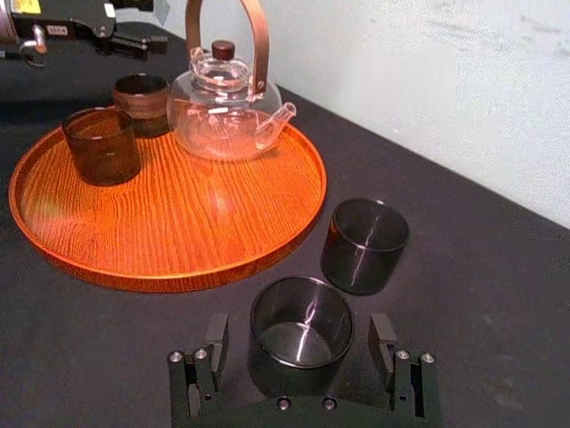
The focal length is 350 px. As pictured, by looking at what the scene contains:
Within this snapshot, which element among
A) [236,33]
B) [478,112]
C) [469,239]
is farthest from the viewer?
[236,33]

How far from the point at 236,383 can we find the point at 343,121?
0.43m

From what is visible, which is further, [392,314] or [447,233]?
[447,233]

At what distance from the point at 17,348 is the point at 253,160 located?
0.964ft

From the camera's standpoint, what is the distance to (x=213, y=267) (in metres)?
0.30

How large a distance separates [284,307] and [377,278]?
3.26 inches

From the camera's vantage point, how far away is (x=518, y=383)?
0.842 feet

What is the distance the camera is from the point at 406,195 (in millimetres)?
417

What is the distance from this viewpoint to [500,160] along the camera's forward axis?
432 mm

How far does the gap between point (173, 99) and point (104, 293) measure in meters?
0.24

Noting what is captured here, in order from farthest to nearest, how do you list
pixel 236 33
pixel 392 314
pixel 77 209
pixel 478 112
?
pixel 236 33
pixel 478 112
pixel 77 209
pixel 392 314

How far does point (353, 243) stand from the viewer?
27.0 centimetres

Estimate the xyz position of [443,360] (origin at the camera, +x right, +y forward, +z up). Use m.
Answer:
(0.118, 0.264, -0.107)

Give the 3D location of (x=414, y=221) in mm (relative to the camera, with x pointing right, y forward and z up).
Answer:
(139, 383, -2)

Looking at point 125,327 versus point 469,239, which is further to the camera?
point 469,239

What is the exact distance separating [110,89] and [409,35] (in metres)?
0.45

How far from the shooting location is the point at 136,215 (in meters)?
0.35

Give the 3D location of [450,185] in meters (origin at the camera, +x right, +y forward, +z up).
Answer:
(0.207, 0.443, 0.044)

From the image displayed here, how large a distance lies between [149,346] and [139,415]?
46mm

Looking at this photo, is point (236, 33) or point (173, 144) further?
point (236, 33)

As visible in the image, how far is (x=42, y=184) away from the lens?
1.199 ft

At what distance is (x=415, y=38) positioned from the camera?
1.449 ft

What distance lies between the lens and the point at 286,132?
1.604 feet
